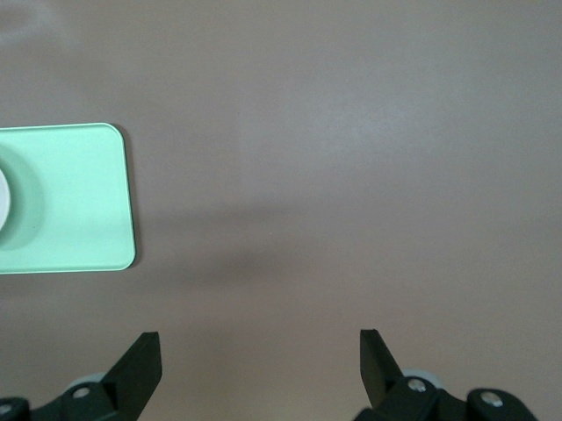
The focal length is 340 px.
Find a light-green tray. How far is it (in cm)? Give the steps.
Pixel: (68, 224)
Edge pixels: (63, 125), (67, 271)
Size in the image = √((67 - 63)² + (271 - 125)²) = 146 px
Actual size ≈ 26.8 cm
Distance from the camera = focal length × actual size / size in the image = 340 × 26.8 / 146 = 62.4 cm
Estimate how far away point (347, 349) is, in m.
0.640
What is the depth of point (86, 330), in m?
0.660
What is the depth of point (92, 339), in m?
0.663
